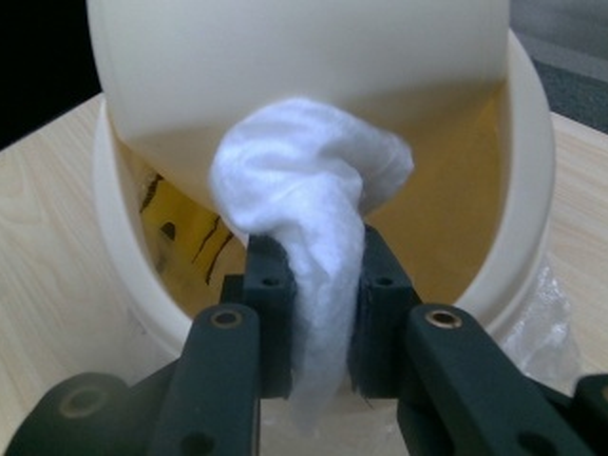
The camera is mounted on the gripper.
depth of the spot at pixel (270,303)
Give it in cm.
About 7.6 cm from the camera.

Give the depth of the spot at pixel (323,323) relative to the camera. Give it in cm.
Its depth is about 8.1 cm.

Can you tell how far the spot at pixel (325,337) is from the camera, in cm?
About 8.1 cm.

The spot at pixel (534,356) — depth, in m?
Estimated at 0.224 m.

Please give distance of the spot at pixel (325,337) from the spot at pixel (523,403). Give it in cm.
They're about 3.6 cm apart.

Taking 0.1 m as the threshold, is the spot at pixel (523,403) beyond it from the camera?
No

